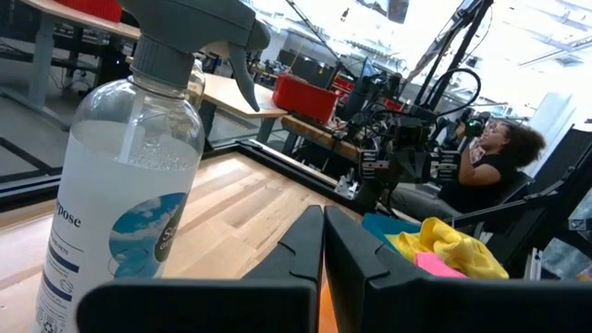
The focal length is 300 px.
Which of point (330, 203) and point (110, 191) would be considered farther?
point (330, 203)

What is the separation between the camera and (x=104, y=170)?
0.516 ft

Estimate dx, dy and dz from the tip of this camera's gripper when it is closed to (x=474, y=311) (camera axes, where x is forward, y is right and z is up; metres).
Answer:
(-0.074, 0.011, 0.002)

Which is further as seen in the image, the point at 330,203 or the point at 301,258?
the point at 330,203

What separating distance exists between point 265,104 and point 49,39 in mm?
1947

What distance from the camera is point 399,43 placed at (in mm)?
4645

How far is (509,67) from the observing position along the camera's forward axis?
4.269 meters

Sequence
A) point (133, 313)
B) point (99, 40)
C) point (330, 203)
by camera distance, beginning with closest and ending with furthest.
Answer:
point (133, 313), point (330, 203), point (99, 40)

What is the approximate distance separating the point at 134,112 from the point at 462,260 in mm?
458

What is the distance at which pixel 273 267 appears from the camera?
0.207 feet

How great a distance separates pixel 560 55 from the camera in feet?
13.157

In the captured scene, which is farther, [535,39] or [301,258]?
[535,39]

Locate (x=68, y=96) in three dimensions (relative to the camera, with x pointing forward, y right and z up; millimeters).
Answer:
(3157, -2445, 773)

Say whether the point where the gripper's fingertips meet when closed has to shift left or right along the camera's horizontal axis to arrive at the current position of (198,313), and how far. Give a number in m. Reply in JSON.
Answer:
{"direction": "left", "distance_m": 0.022}

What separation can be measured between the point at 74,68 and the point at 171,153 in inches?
159.14

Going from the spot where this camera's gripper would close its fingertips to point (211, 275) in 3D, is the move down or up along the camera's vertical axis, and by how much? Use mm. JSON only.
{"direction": "down", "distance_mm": 107}

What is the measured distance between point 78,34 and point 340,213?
13.016ft

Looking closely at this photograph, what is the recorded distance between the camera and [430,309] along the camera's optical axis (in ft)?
0.128

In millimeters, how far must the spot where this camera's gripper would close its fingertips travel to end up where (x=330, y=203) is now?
639

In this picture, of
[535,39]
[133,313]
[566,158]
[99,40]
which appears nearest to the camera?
[133,313]

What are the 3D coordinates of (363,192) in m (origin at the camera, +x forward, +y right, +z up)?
(0.764, 0.168, -0.060)

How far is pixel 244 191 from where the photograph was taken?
0.607 m

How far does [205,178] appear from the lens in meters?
0.583

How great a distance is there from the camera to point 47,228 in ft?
1.061

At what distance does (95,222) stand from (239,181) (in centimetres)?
47.5

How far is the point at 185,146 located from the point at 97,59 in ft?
13.843

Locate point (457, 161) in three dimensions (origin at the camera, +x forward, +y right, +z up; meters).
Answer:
(0.560, 0.299, 0.015)
